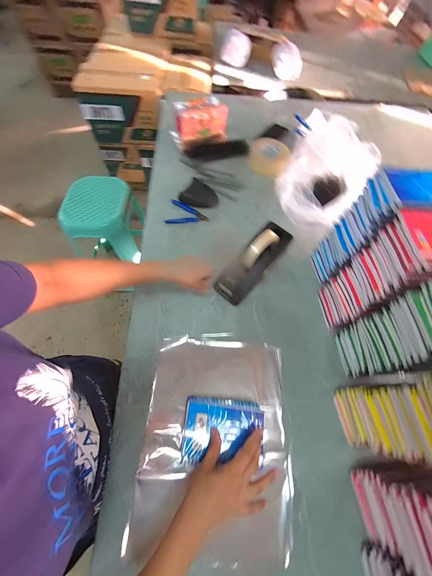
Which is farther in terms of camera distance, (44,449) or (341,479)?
(341,479)

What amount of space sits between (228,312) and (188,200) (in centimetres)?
36.4

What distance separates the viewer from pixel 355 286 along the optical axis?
17.67 inches

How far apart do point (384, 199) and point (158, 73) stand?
167.8 cm

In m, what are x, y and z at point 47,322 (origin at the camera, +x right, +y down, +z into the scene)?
(-0.433, 0.090, 0.577)

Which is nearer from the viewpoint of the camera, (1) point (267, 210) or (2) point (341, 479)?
(2) point (341, 479)

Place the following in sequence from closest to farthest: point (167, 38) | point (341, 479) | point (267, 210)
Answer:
point (341, 479) < point (267, 210) < point (167, 38)

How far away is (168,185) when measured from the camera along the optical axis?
71.2cm

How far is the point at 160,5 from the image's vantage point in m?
1.561

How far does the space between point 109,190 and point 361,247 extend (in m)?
1.045

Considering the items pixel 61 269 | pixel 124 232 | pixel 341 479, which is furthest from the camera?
pixel 124 232

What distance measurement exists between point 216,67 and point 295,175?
1336mm

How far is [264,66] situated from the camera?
152.6cm

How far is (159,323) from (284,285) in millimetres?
326

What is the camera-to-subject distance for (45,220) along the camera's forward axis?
1879 mm

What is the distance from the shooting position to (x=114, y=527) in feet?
1.174

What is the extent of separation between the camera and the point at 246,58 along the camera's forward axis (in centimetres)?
146.0

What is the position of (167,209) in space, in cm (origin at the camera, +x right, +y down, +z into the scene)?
(-14.3, -23.5, 66.8)

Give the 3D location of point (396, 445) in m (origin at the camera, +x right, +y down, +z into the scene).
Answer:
(0.270, 0.235, 0.335)

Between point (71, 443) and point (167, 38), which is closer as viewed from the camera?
point (71, 443)

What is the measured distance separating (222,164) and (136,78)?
1.164 metres

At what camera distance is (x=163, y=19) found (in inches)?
62.93

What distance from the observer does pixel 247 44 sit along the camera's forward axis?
142.4 cm
